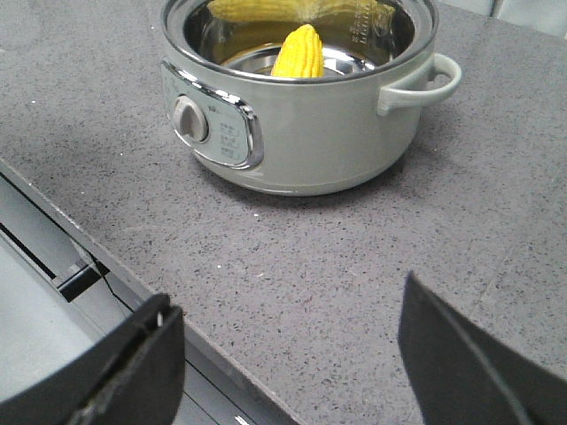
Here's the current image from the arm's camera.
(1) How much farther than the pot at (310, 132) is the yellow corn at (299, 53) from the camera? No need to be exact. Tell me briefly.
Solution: About 8 cm.
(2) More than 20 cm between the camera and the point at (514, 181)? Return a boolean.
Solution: True
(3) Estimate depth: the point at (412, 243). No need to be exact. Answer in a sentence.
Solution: The point at (412, 243) sits about 38 cm away.
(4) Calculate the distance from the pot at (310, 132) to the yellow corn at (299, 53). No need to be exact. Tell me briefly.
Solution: 12 cm
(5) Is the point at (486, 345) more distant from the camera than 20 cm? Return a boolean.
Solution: False
